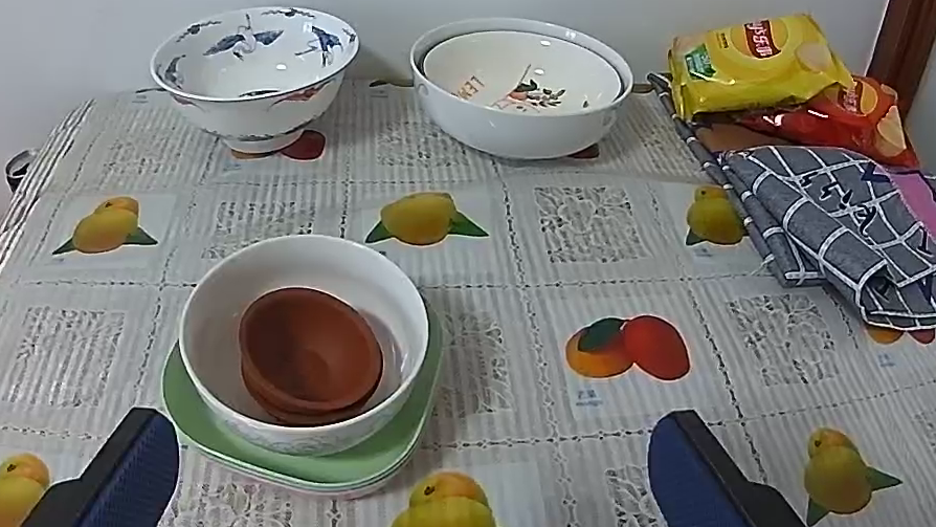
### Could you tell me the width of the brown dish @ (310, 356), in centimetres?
around 7.0 centimetres

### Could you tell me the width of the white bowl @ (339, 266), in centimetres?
around 12.0 centimetres

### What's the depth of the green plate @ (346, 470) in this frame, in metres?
around 0.286 metres

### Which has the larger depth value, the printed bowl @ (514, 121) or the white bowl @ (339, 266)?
the printed bowl

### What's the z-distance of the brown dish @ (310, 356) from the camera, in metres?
around 0.321 metres

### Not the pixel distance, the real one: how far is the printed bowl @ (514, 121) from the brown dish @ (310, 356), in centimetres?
around 24.9 centimetres

